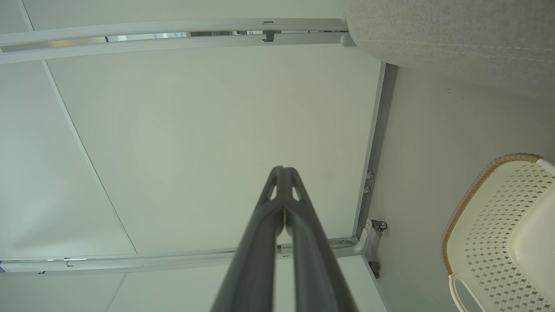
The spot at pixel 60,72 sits 0.71 m from the camera.
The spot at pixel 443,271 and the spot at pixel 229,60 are 0.96 m apart.
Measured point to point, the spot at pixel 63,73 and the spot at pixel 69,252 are 0.96 m apart.
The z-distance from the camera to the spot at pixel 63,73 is 0.71 m.
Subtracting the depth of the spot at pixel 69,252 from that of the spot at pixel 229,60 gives -0.35 m.
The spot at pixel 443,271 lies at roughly 0.63 m from the camera.
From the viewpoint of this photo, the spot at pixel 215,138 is 0.85 m away.
